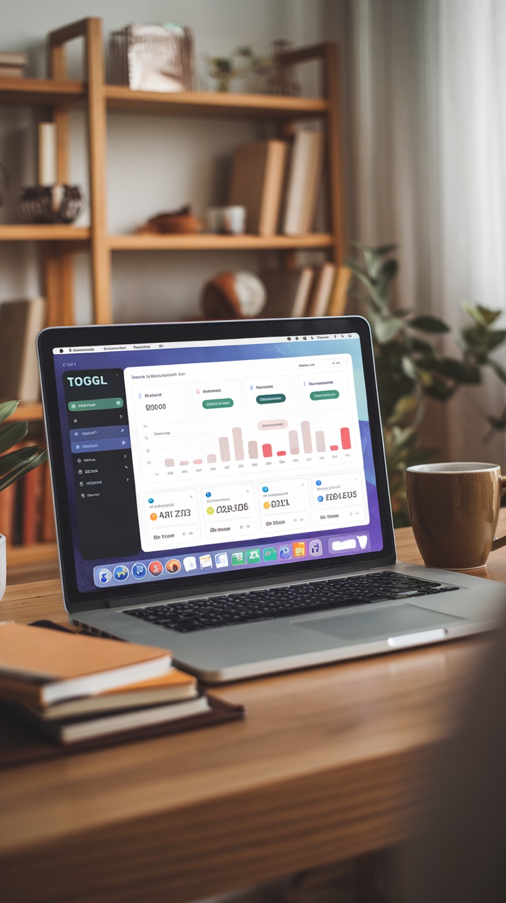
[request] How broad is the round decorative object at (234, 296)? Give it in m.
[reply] 0.15 m
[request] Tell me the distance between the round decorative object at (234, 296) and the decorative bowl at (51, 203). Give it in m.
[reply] 0.46 m
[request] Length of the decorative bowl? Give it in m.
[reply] 0.13 m
